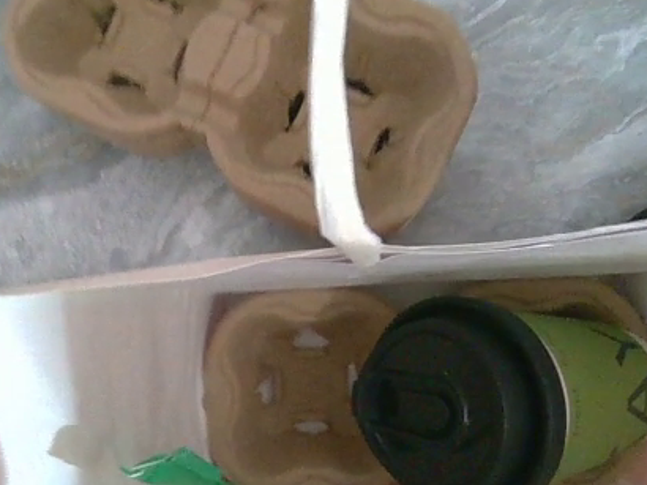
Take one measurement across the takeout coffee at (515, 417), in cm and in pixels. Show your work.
Real size ≈ 12.7 cm
Opposite edges: (354, 386), (639, 441)
Size in the image = √((639 − 354)² + (441 − 386)²) = 290 px
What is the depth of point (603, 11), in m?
0.332
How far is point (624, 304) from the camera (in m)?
0.292
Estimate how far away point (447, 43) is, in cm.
26.0
